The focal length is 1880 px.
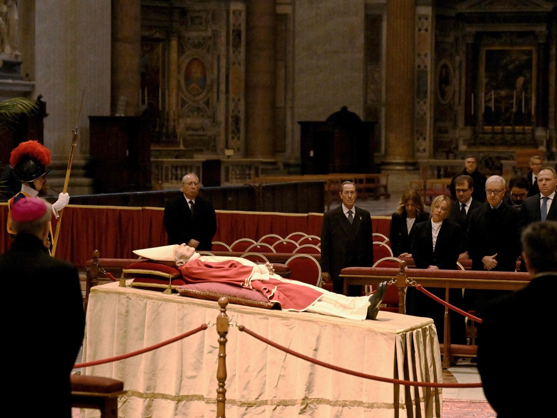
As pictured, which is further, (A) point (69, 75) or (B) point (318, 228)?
(A) point (69, 75)

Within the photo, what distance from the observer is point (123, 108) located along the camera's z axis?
140ft

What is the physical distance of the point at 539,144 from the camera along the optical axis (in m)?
58.2

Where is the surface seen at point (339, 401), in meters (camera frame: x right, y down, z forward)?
(0.36, 1.13, 11.03)

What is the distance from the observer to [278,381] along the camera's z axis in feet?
37.0

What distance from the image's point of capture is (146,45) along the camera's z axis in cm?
5741

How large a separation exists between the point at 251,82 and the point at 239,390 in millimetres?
44978

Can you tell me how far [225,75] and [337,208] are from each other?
4070 centimetres

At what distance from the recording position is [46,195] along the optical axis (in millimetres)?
33845

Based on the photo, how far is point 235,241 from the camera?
25.1 metres

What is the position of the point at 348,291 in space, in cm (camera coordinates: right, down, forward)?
(60, 71, 1623)

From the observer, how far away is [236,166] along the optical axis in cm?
5422

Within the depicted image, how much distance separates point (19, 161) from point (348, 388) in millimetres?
4418

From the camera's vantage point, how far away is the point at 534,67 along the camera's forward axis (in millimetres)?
59247

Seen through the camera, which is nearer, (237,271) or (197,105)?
(237,271)

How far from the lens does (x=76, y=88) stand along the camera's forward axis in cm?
3941

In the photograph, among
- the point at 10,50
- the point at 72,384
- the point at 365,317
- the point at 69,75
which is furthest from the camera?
the point at 69,75

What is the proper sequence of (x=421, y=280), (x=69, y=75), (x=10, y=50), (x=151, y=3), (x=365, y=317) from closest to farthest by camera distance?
(x=365, y=317) → (x=421, y=280) → (x=10, y=50) → (x=69, y=75) → (x=151, y=3)

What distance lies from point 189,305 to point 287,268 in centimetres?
297

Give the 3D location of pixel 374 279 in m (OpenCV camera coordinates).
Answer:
(0.74, 0.55, 14.70)

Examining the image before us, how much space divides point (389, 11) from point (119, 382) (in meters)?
43.7

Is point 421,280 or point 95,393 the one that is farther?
point 421,280

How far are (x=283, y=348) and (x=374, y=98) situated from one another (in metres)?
47.0
